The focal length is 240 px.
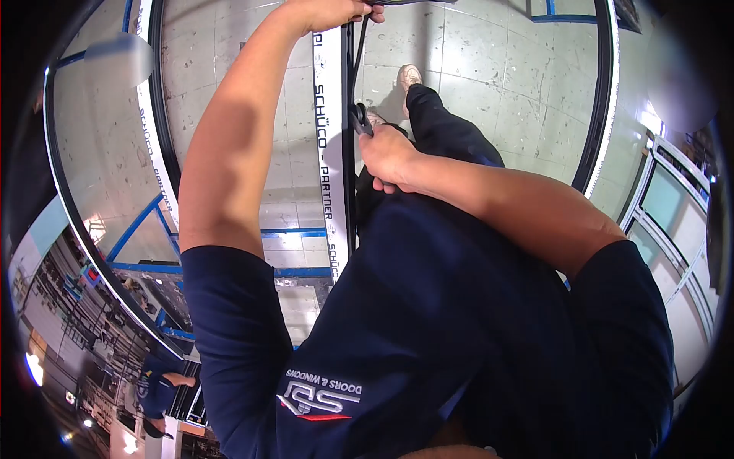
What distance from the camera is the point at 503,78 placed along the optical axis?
0.979m

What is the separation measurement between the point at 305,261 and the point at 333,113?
1543mm

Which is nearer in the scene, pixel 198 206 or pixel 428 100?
pixel 198 206

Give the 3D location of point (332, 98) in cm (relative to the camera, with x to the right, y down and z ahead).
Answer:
(-5.4, -22.2, 33.6)

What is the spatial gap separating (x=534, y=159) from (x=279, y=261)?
2087 mm

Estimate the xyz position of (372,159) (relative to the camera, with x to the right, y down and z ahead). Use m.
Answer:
(0.009, -0.099, 0.299)

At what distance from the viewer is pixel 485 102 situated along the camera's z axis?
1.093 m

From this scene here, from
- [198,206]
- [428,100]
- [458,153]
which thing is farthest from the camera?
[428,100]

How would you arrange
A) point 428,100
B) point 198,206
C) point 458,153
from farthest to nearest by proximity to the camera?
point 428,100 → point 458,153 → point 198,206

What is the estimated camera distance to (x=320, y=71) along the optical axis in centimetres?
30.4

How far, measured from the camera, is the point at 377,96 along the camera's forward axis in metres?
1.066

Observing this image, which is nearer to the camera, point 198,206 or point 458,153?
point 198,206

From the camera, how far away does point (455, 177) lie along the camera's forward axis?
0.242 metres

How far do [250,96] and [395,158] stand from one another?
0.183 m

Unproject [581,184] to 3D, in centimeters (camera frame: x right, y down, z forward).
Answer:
(66.6, -15.3, 48.3)

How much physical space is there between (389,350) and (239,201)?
18.8cm

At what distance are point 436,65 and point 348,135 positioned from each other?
100.1 centimetres

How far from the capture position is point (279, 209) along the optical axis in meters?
1.474

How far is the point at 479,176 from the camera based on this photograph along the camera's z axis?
22.7cm

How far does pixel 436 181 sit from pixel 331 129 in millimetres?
215

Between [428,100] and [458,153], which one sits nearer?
[458,153]

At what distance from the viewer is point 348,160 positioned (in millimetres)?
420

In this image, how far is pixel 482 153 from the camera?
1.477 ft
